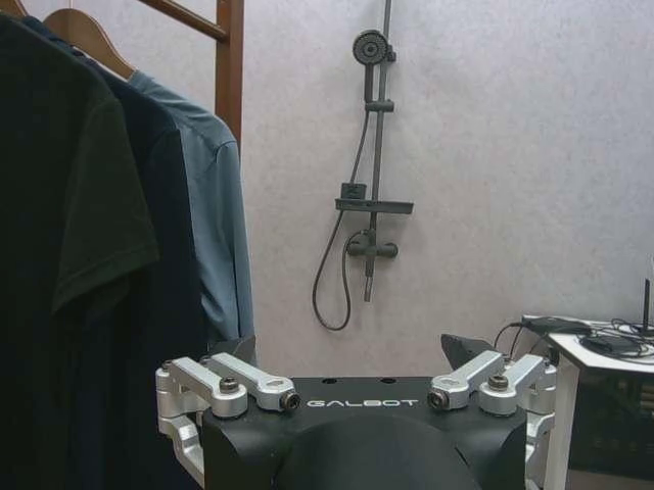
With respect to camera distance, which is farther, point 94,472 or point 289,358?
point 289,358

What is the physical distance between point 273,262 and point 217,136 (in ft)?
3.745

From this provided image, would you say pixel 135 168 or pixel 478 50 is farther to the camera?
pixel 478 50

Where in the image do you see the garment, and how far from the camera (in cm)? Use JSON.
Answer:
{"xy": [220, 203], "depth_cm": 51.6}

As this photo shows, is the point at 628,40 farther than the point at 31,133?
Yes

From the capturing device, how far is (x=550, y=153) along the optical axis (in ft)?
4.748

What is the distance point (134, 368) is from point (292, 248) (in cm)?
118.0

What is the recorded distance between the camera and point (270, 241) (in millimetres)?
1633

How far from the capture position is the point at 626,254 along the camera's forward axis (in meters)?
1.439

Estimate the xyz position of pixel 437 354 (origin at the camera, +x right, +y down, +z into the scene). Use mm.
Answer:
(428, 407, 1572)

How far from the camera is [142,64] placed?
5.369 ft

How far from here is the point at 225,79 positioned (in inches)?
29.79

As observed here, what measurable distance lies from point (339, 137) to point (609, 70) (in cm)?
97.0

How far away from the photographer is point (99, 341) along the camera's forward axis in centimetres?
43.1

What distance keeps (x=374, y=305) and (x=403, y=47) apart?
984 mm

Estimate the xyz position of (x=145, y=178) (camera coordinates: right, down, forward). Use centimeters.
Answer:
(-19.7, -7.8, 43.3)

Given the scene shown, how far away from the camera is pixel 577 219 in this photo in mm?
1453

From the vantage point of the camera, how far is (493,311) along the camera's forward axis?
60.11 inches
